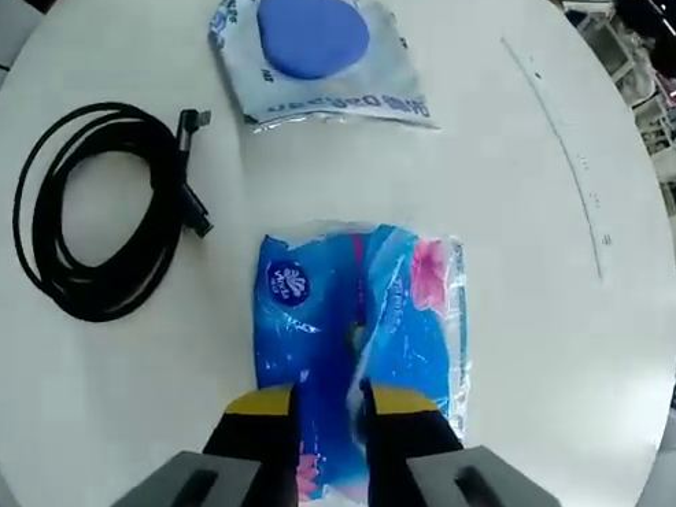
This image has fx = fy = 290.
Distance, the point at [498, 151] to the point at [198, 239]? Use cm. I'd say 29.7 cm.
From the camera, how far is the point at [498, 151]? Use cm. I'd estimate 26.7 cm.
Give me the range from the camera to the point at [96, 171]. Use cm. Depth: 13.5 cm.
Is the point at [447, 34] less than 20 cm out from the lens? No.
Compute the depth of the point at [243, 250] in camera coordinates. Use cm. I'd say 15.4 cm.
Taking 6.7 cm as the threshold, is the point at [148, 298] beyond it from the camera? Yes.
